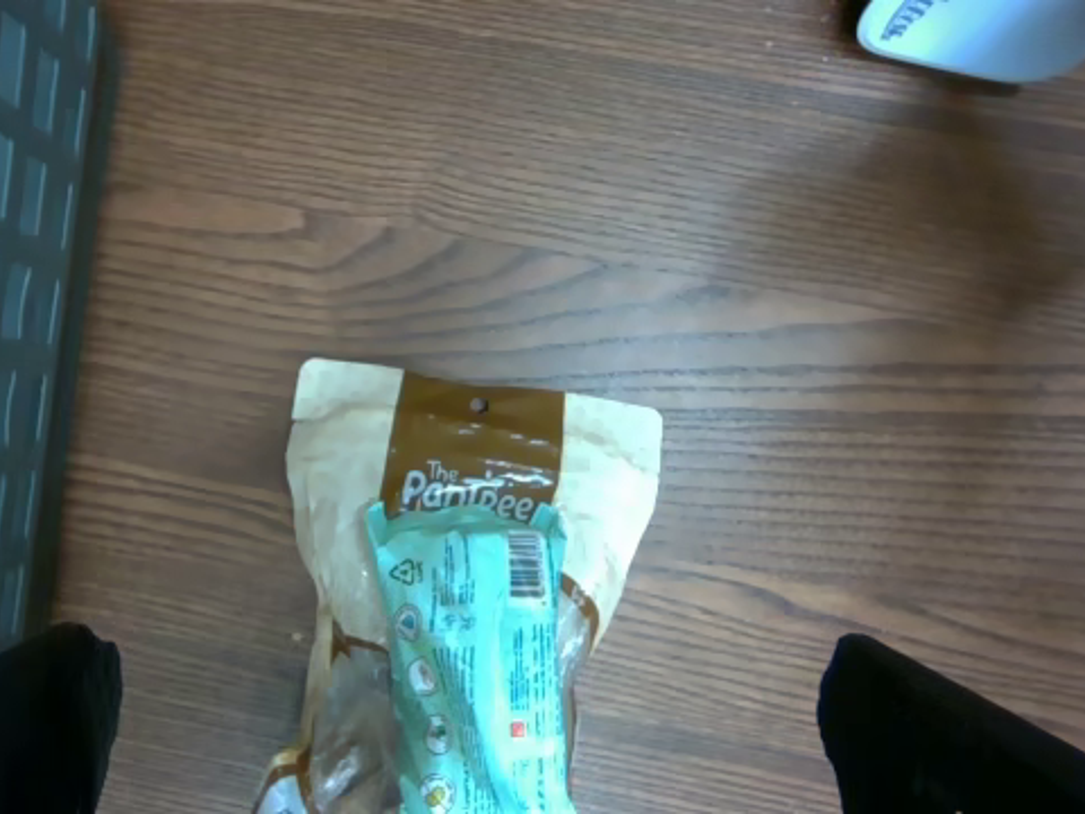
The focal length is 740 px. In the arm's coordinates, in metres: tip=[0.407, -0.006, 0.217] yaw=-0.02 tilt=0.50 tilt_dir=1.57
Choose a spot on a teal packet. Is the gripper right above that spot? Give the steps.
Teal packet: at (493, 656)
Going straight down, the gripper lands at: (461, 518)
Error right in the image ~ 0.013 m
Error up in the image ~ -0.049 m
Image right, in the arm's axes = (cos(yaw), sin(yaw)) = (cos(-0.02), sin(-0.02)) = (1.000, -0.020)
Image up, in the arm's axes = (-sin(yaw), cos(yaw)) = (0.020, 1.000)
Move = error right * image right + error up * image up = 0.013 * (1.000, -0.020) + (-0.049) * (0.020, 1.000) = (0.012, -0.049) m
Target = tip + move = (0.407, -0.006) + (0.012, -0.049) = (0.419, -0.055) m
Distance to move = sqrt(0.012**2 + (-0.049)**2) = 0.050 m
Lined up (within 0.02 m)? 0.050 >= 0.02, so no
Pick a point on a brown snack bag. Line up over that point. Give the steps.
Brown snack bag: at (482, 453)
Going straight down, the gripper lands at: (461, 518)
Error right in the image ~ 0.009 m
Error up in the image ~ 0.024 m
Image right, in the arm's axes = (cos(yaw), sin(yaw)) = (cos(-0.02), sin(-0.02)) = (1.000, -0.020)
Image up, in the arm's axes = (-sin(yaw), cos(yaw)) = (0.020, 1.000)
Move = error right * image right + error up * image up = 0.009 * (1.000, -0.020) + 0.024 * (0.020, 1.000) = (0.009, 0.024) m
Target = tip + move = (0.407, -0.006) + (0.009, 0.024) = (0.416, 0.018) m
Distance to move = sqrt(0.009**2 + 0.024**2) = 0.026 m
Lined up before moving (within 0.02 m)? 0.026 >= 0.02, so no
